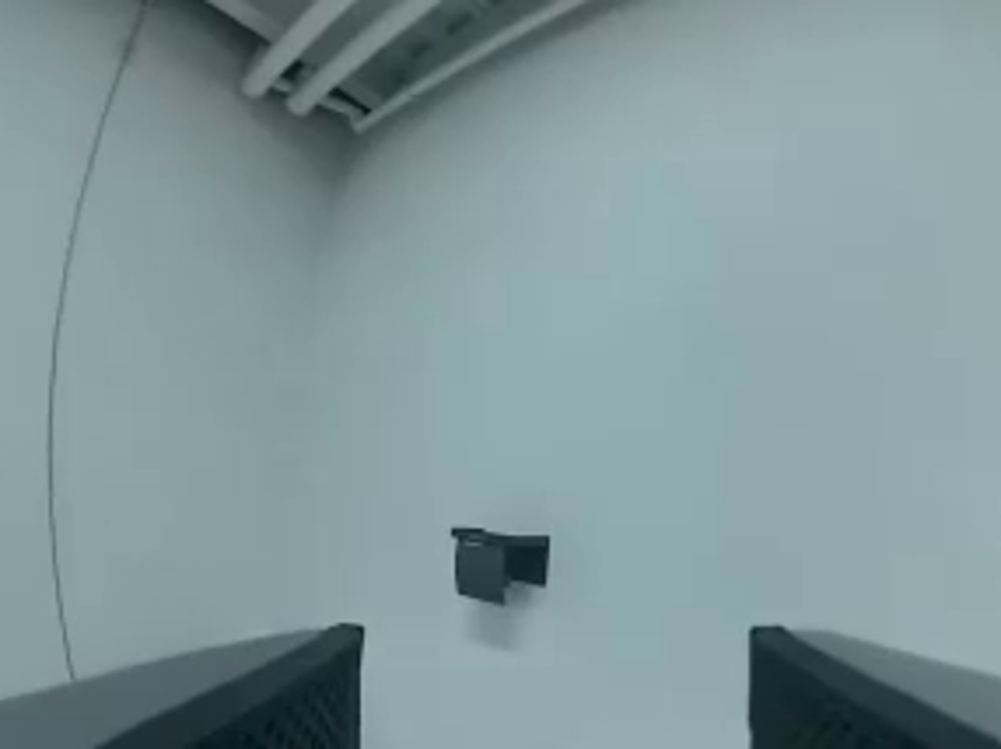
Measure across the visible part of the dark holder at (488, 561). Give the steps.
Actual size ≈ 17.7 cm
Edge pixels: (456, 567), (547, 567)
Apparent size = 547 − 456 = 91 px
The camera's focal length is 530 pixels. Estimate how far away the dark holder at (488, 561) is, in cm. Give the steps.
Distance from the camera = focal length × actual size / apparent size = 530 × 17.7 / 91 = 103.1 cm
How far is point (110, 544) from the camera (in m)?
1.221
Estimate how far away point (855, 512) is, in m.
0.708
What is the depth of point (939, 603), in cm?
60.4
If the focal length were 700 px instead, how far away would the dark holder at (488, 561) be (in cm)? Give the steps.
Distance from the camera = focal length × actual size / apparent size = 700 × 17.7 / 91 = 136.2 cm
